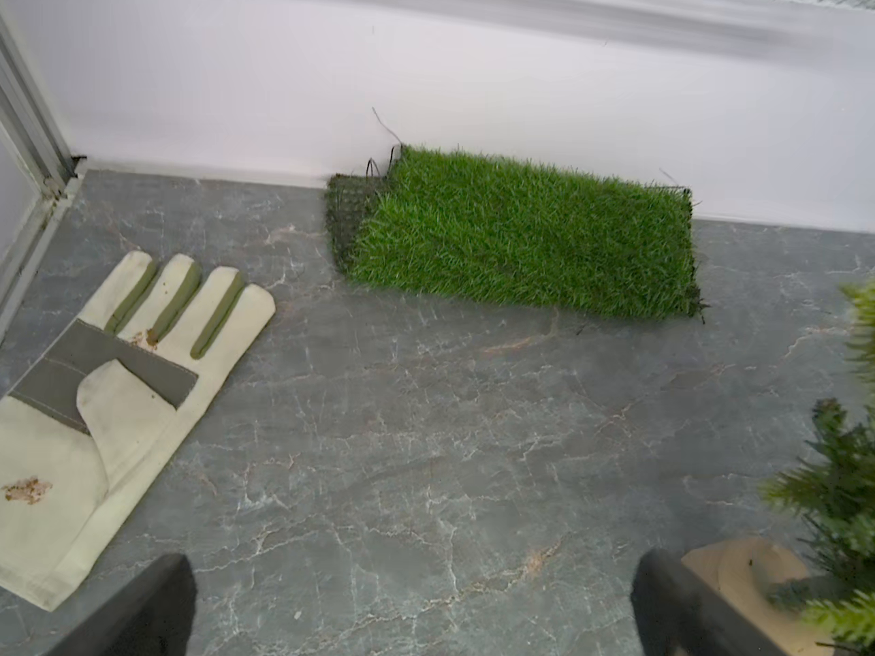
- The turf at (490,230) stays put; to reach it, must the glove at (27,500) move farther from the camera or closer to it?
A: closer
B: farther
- B
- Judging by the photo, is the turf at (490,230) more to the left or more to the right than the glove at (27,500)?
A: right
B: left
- A
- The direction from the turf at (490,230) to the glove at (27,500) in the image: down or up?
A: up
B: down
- B
